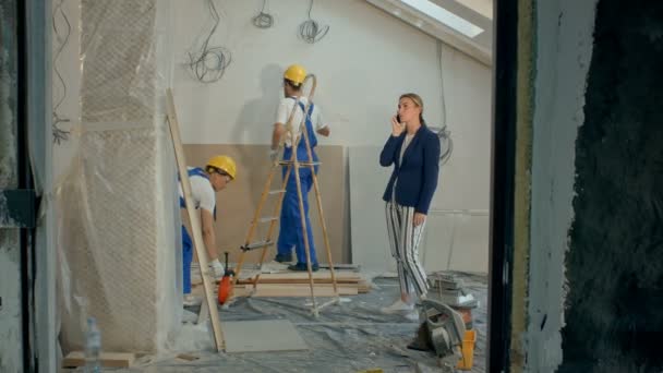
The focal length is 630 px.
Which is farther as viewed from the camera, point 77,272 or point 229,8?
point 229,8

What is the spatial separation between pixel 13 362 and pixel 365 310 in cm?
309

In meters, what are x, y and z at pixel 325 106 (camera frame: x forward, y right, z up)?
(6.26, -0.06, 0.80)

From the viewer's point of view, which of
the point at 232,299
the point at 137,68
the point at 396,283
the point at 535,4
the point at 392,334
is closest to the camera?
the point at 535,4

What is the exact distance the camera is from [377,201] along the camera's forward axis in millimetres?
6141

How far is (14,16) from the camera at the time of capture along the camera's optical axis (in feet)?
4.30

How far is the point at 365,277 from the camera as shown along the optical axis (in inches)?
214

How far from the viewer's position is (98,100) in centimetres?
305

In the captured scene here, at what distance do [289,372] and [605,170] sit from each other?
2029 millimetres

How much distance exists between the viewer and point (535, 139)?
1.33 m

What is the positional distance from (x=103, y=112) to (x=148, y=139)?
26 cm

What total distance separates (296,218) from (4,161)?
13.9 ft

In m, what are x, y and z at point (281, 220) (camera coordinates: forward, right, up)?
(5.71, -0.45, -0.31)

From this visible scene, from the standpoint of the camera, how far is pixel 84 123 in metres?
3.05

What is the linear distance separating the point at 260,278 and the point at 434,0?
2748 millimetres

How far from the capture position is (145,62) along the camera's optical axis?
119 inches

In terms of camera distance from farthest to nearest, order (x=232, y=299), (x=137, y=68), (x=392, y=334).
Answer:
1. (x=232, y=299)
2. (x=392, y=334)
3. (x=137, y=68)

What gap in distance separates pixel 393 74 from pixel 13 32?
17.1 feet

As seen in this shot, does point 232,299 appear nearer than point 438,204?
Yes

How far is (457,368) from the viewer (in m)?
3.05

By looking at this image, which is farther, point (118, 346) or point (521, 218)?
point (118, 346)

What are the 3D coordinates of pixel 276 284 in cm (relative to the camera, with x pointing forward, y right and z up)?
(494, -43, -77)

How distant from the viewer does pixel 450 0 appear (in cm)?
519
